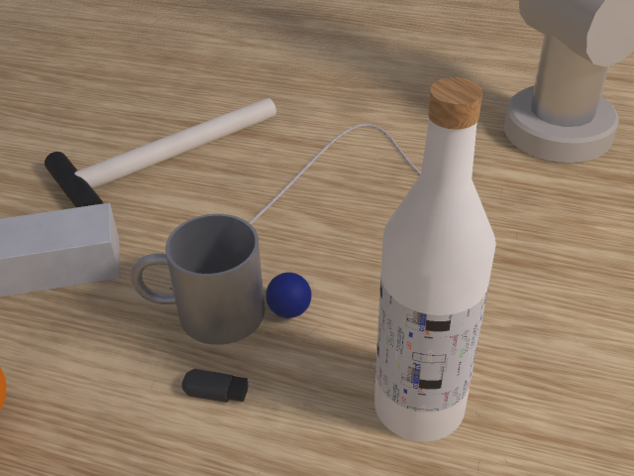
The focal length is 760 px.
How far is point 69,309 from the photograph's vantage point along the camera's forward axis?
2.406 ft

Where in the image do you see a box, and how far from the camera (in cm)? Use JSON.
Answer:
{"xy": [40, 252], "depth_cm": 72.2}

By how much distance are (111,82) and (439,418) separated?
0.69m

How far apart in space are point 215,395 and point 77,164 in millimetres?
403

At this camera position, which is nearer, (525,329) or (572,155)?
(525,329)

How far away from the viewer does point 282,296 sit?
0.69m

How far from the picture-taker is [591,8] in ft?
2.52

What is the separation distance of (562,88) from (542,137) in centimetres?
5.8

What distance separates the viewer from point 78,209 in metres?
0.77

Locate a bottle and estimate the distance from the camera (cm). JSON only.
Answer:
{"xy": [434, 277], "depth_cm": 49.5}

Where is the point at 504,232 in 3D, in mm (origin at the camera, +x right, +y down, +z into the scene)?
(197, -6, 806)

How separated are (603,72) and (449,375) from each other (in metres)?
0.46

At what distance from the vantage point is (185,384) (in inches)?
25.45

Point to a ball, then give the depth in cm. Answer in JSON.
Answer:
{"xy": [288, 295], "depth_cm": 69.2}

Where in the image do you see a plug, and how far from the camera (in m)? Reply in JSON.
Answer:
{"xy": [214, 386], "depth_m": 0.643}

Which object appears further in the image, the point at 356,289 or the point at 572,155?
the point at 572,155

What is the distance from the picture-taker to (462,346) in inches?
21.57

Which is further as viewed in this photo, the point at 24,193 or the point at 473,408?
the point at 24,193

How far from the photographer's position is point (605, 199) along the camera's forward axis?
843 mm

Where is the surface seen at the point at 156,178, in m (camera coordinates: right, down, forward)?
(-0.187, -0.069, 0.887)

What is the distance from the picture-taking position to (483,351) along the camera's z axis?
687 millimetres
